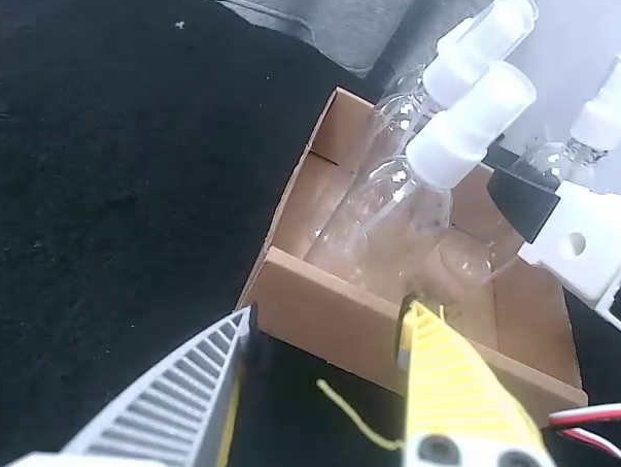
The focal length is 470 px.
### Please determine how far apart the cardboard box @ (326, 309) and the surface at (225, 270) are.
about 6.7 cm

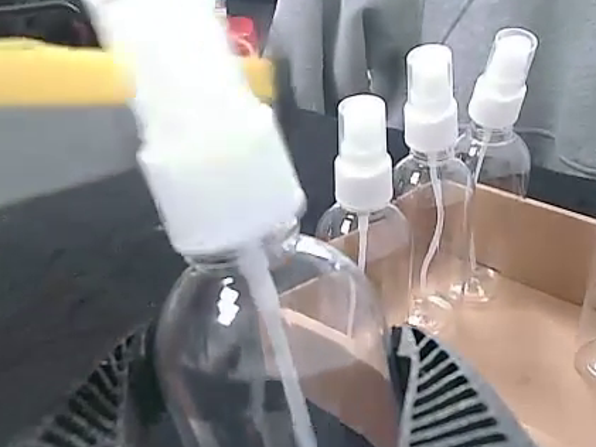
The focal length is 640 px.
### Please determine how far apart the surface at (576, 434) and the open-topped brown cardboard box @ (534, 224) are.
about 11.6 cm

